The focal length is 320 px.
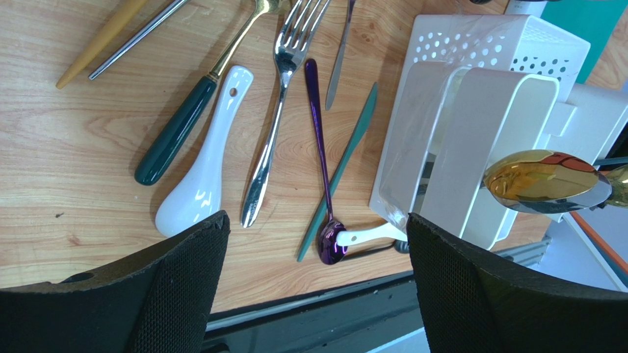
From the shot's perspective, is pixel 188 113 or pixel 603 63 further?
pixel 603 63

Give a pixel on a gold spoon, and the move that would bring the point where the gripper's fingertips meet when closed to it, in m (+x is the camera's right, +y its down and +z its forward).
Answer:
(545,180), offset (0.121, -0.018, 0.018)

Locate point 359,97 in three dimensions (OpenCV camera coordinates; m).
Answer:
(0.037, -0.075, 0.292)

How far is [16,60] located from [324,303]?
13.79 inches

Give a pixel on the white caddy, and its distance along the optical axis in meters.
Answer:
(479, 125), 0.198 meters

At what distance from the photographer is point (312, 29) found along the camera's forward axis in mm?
239

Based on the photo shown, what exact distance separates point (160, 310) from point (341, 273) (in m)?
0.316

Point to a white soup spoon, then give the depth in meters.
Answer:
(203, 177), 0.226 meters

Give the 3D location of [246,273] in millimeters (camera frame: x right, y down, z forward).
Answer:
(-69, 90, 301)

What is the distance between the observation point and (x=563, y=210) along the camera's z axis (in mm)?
157

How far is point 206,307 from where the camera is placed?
4.75 inches

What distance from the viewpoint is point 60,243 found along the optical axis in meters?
0.205

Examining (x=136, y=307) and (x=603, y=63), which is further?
(x=603, y=63)

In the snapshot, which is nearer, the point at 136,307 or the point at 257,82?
the point at 136,307

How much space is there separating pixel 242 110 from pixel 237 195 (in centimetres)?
7.1

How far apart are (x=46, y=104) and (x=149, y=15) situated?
76mm

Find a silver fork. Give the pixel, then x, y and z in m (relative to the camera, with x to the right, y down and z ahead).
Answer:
(274,132), at (-0.035, -0.037, 0.255)

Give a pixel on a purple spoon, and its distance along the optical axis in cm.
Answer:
(320, 146), 28.6 cm

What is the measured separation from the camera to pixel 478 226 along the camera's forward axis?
0.803ft

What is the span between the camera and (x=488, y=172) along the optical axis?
19.5cm

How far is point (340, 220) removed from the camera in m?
0.344

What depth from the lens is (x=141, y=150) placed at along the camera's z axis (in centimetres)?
21.0

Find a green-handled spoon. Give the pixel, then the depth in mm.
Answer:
[173,136], 206 mm
